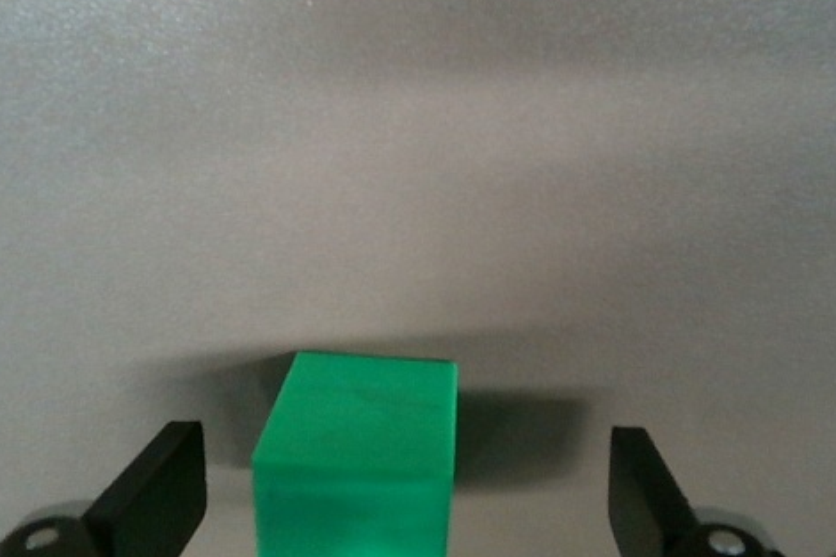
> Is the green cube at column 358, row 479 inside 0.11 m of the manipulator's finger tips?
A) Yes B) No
A)
